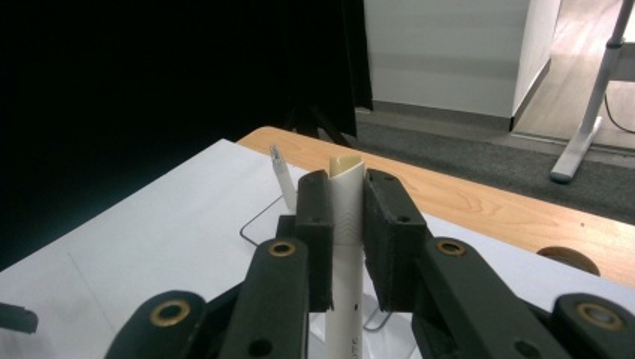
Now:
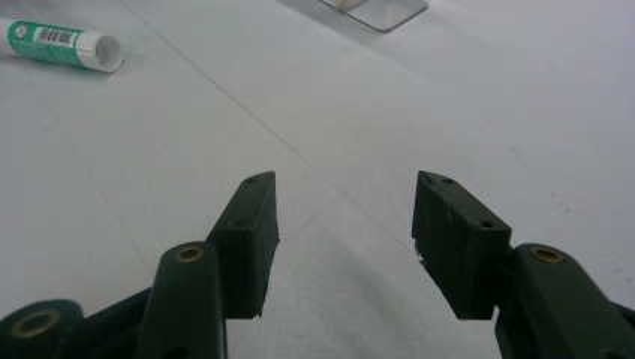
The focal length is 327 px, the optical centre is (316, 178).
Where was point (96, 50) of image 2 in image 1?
out of view
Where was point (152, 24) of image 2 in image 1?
out of view
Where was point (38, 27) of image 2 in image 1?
out of view
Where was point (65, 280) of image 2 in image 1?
out of view
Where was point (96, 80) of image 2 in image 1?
out of view
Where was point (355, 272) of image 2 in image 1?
out of view
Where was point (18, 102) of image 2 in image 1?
out of view
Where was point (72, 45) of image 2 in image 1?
out of view
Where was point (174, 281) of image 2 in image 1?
on the gripper
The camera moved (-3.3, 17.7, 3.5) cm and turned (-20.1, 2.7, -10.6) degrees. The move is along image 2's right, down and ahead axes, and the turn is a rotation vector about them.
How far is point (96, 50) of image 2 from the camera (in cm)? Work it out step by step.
In image 1: out of view, so can't triangulate
Depth ≈ 21.5 cm
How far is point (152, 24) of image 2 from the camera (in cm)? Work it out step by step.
In image 1: out of view, so can't triangulate
Depth ≈ 26.5 cm
